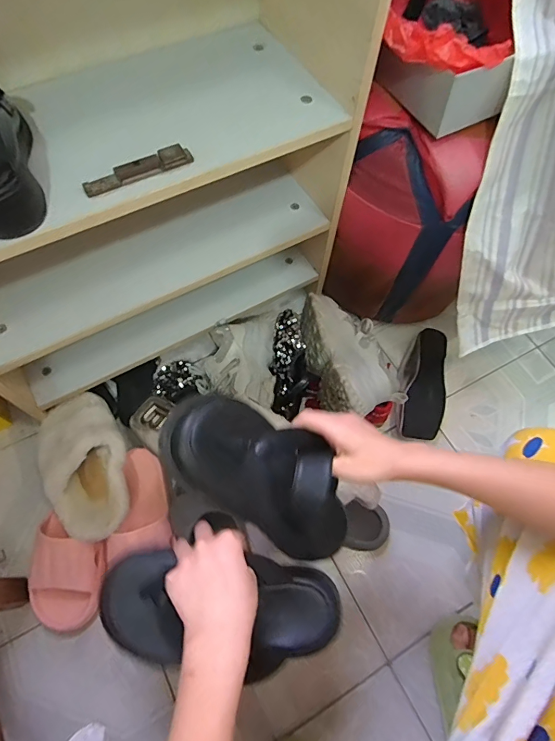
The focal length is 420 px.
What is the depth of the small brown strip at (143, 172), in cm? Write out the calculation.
Edges: (83, 189), (189, 151)
True size across the line of sight ~ 12.8 cm
Size in pixels = sqrt((189 - 83)**2 + (189 - 151)**2) = 113 px
Depth = focal length * true size / size in pixels = 420 * 12.8 / 113 = 47.6 cm
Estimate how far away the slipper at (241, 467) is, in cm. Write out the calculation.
Edges: (169, 413), (346, 535)
True size across the line of sight ~ 22.6 cm
Size in pixels = sqrt((346 - 169)**2 + (535 - 413)**2) = 215 px
Depth = focal length * true size / size in pixels = 420 * 22.6 / 215 = 44.1 cm
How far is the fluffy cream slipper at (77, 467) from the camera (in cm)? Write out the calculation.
Edges: (84, 392), (84, 541)
True size across the line of sight ~ 23.8 cm
Size in pixels = 541 - 392 = 149 px
Depth = focal length * true size / size in pixels = 420 * 23.8 / 149 = 67.1 cm
